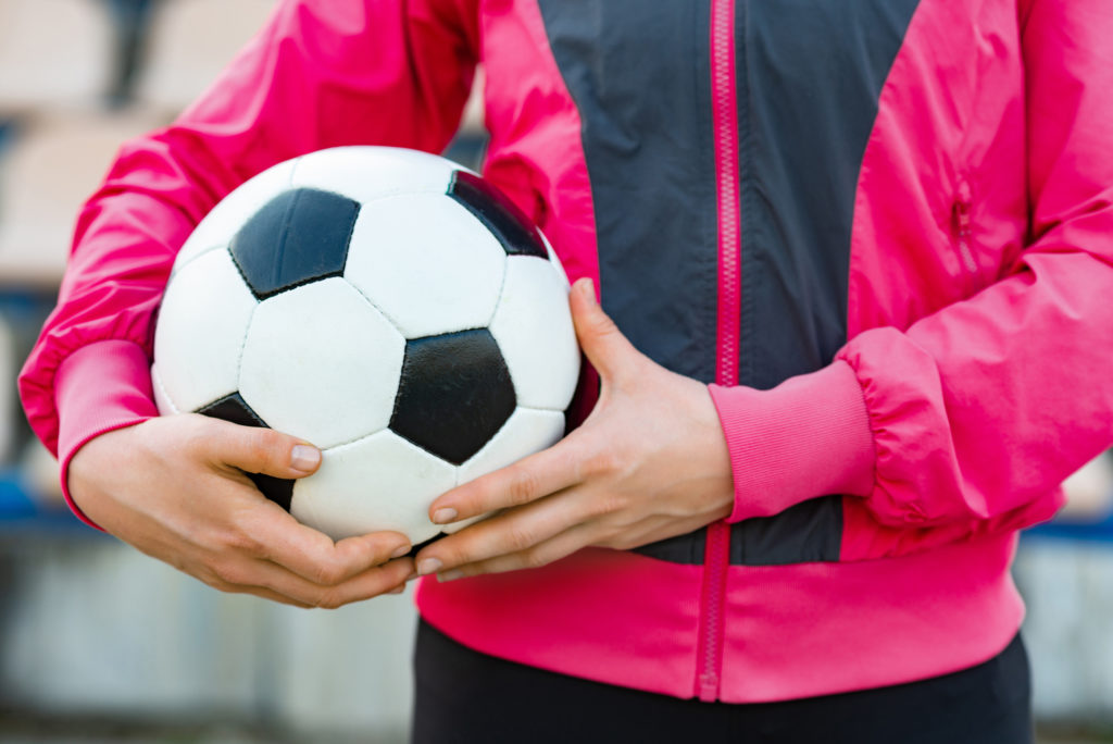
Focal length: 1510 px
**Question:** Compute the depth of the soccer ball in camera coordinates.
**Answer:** The soccer ball sits about 76.7 centimeters away.

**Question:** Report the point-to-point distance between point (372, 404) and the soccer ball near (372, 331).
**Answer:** Approximately 3.7 centimeters.

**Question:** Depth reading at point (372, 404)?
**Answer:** I'd say 76.5 centimeters.

